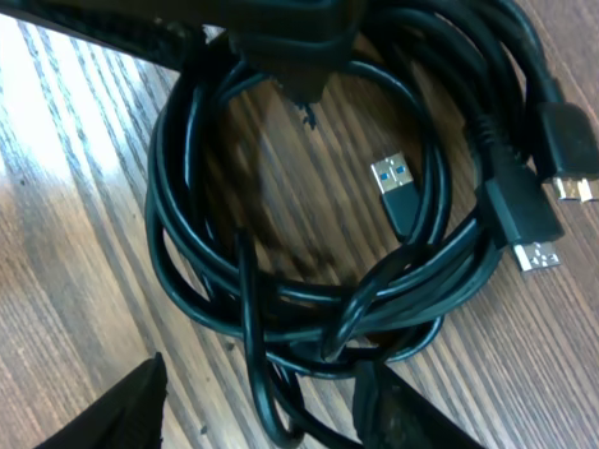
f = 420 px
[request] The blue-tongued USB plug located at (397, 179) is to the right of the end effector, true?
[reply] yes
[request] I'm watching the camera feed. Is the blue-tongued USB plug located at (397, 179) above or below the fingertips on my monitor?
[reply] above
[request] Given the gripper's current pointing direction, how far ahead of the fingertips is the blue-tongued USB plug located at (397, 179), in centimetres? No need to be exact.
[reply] 8
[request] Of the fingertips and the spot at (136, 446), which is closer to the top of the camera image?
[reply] the fingertips
